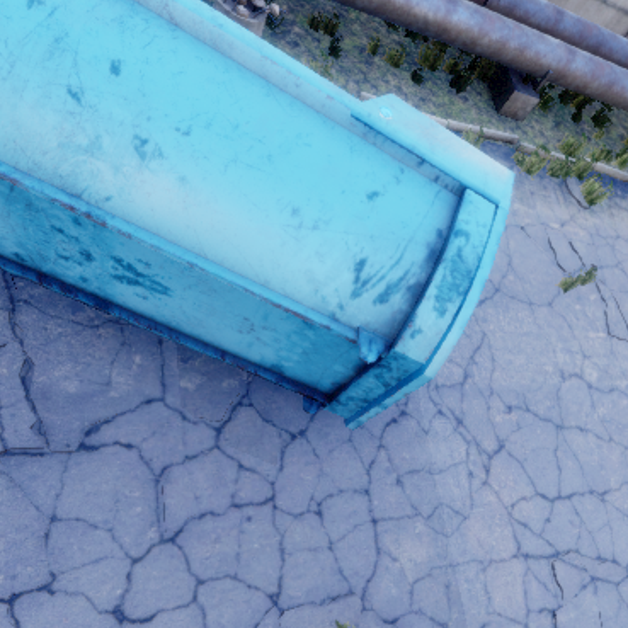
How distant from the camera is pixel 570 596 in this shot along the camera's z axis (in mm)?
5668

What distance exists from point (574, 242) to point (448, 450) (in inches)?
190

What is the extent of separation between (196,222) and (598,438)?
618 centimetres

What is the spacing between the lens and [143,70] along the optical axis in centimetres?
372

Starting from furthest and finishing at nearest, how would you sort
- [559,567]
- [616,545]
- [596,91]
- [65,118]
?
[596,91], [616,545], [559,567], [65,118]

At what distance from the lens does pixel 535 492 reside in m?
6.24

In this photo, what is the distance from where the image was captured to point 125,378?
5.39 metres

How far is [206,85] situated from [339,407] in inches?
110

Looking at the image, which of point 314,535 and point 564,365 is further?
point 564,365

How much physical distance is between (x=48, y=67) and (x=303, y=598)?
439cm

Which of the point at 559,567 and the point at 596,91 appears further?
the point at 596,91

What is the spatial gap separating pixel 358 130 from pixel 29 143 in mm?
1988

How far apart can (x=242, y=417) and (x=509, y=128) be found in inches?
290

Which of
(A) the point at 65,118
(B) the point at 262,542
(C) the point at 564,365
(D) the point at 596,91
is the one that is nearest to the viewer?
(A) the point at 65,118

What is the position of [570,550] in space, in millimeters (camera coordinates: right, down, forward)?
(3141, 2890, 5918)

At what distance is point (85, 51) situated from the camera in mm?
3673

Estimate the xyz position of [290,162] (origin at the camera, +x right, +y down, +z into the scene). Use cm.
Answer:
(-12, -94, 381)

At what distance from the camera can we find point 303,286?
12.9 ft

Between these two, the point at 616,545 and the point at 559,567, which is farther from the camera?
the point at 616,545

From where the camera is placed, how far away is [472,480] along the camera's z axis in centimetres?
604

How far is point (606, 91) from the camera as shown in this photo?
31.4 feet

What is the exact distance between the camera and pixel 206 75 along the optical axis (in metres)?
3.80

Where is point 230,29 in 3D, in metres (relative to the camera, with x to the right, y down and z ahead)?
(-0.47, -1.71, 3.85)
